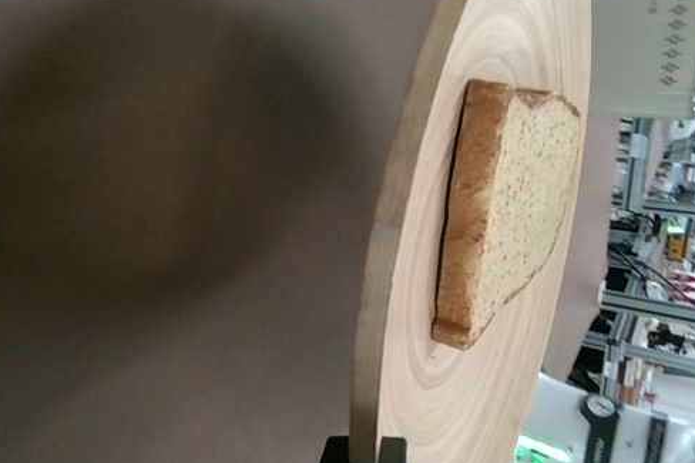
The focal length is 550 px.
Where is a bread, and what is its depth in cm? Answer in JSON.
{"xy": [509, 207], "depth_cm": 22.5}
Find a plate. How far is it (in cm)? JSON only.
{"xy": [509, 348], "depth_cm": 34.1}
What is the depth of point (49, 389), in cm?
20.1
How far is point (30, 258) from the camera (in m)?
0.186
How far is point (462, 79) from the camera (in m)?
0.185
